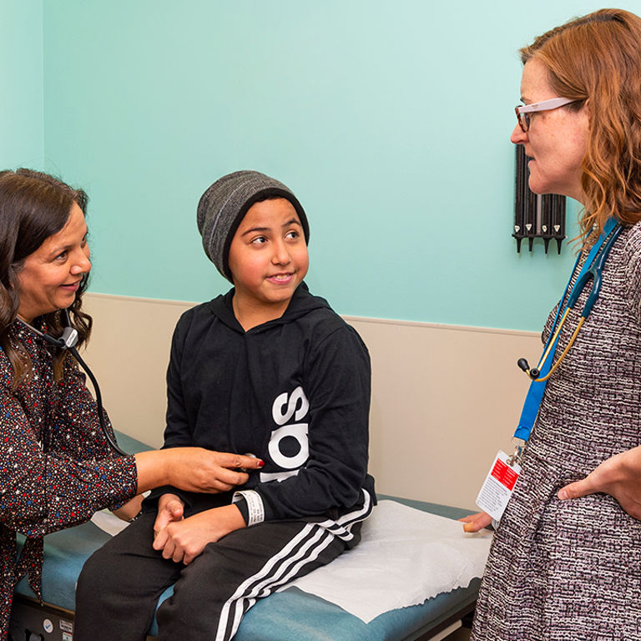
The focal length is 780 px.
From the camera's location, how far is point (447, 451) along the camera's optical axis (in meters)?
2.16

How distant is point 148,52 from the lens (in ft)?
8.59

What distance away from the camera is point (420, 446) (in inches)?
86.7

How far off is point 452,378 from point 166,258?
109cm

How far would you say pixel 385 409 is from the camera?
7.39 ft

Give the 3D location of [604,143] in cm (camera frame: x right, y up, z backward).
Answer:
(38, 24, -105)

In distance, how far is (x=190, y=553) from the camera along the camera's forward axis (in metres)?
1.49

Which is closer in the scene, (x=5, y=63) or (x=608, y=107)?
(x=608, y=107)

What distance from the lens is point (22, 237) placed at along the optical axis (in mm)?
1515

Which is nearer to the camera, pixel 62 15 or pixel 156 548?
pixel 156 548

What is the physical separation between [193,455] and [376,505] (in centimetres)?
58

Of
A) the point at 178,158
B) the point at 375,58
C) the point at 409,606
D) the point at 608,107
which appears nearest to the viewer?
the point at 608,107

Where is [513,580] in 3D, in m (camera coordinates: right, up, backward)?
(0.27, -0.37, -1.11)

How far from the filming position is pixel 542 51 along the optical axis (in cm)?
114

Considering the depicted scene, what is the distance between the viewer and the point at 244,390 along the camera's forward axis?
1.67m

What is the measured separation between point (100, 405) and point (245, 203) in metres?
0.57

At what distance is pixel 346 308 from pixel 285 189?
0.69 metres

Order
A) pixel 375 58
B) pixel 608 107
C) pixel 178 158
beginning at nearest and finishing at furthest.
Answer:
pixel 608 107 → pixel 375 58 → pixel 178 158

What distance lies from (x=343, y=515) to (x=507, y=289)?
0.77 metres

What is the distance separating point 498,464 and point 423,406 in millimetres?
957

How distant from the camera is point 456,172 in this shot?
208 cm

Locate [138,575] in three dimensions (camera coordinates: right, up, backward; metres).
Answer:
(-0.35, -0.49, -1.51)

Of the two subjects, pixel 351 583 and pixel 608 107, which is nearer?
pixel 608 107
